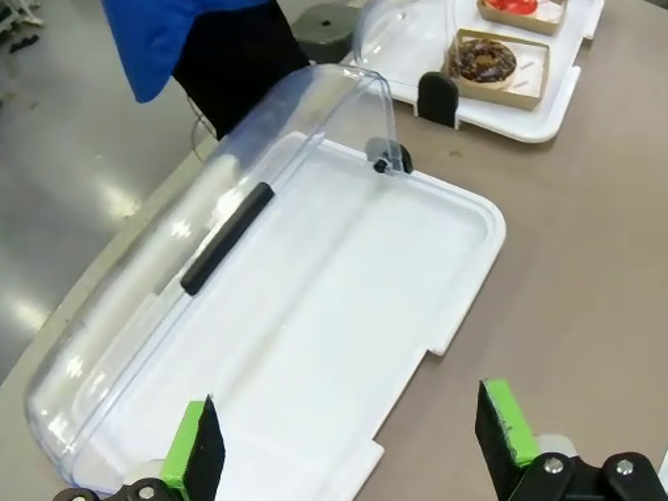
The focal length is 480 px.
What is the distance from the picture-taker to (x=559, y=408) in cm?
40.0

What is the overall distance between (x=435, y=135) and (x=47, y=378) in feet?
1.679

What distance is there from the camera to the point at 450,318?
0.439 m

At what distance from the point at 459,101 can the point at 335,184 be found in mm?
205

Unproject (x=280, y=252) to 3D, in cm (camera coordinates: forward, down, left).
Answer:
(53.5, 0.2, 6.1)

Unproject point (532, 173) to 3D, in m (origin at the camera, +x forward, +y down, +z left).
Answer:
(0.538, -0.093, -0.240)

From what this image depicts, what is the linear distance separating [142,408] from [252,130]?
1.028 feet

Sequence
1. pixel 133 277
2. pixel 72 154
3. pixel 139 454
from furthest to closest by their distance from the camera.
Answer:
pixel 72 154 > pixel 139 454 > pixel 133 277

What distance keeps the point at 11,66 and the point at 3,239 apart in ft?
6.654

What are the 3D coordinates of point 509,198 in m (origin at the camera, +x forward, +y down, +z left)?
(0.525, -0.060, -0.204)

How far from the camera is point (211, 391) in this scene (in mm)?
462

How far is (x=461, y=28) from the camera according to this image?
2.122 ft

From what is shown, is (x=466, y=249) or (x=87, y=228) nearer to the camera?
(x=466, y=249)

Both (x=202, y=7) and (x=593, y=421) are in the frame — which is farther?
(x=202, y=7)

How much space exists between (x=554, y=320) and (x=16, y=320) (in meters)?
2.065

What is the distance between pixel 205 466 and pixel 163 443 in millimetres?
375

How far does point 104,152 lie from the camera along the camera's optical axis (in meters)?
2.150

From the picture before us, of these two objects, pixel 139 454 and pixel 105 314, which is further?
pixel 139 454

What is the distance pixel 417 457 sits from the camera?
1.321ft

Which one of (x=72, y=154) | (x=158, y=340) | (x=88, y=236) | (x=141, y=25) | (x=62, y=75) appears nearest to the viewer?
(x=158, y=340)

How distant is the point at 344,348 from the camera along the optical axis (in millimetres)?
464

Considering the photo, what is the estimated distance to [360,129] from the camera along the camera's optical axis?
1.703 ft

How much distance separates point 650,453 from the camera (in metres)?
0.358
